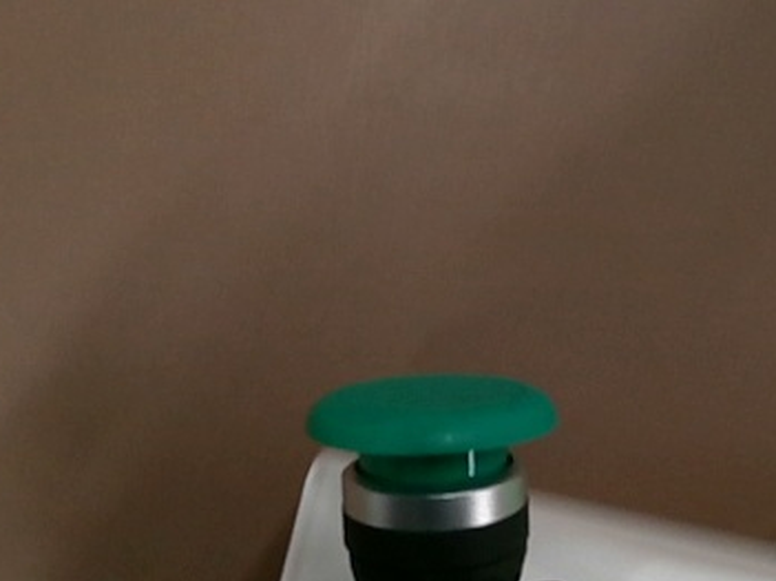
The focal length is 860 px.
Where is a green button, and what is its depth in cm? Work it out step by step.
Pixel: (436, 429)
Edge pixels: (310, 434), (544, 434)
Size in pixels = 544 - 310 = 234 px
Real size ~ 3.7 cm
Depth = focal length * real size / size in pixels = 860 * 3.7 / 234 = 13.6 cm
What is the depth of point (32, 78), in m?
0.285
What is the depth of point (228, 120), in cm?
29.6
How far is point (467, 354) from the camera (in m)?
0.319
